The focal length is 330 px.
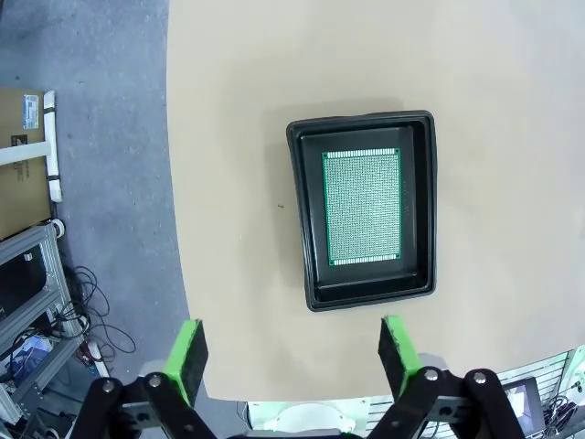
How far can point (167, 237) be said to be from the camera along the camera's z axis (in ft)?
4.114

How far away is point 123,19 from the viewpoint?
1.002 meters

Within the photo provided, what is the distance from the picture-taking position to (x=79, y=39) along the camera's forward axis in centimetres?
101.3

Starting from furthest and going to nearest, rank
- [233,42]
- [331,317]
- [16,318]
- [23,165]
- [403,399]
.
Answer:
[23,165] > [16,318] > [331,317] > [233,42] > [403,399]

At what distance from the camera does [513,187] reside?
1.061 ft

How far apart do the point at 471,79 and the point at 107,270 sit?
1.479 meters

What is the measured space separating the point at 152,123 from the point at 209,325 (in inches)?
39.42

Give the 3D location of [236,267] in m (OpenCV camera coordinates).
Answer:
(-0.061, 0.047, 0.349)

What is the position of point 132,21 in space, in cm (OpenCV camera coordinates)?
(-62.9, -79.1, 100.7)

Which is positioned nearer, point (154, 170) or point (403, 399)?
point (403, 399)

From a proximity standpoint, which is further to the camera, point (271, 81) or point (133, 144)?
point (133, 144)

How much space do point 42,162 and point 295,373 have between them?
138.4 centimetres

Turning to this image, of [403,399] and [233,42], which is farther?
[233,42]

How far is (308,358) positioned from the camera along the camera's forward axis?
385 mm

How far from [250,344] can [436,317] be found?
23.1 centimetres

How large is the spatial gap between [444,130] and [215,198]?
9.77 inches

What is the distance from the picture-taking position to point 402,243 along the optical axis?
341 millimetres

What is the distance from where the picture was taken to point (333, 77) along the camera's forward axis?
0.294 metres

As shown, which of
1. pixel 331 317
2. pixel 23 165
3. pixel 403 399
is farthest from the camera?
pixel 23 165

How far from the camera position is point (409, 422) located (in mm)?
75

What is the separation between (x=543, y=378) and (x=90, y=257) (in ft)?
5.635

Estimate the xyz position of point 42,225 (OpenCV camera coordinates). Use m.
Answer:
(-1.085, 0.008, 1.135)

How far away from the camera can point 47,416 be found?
1.373 metres
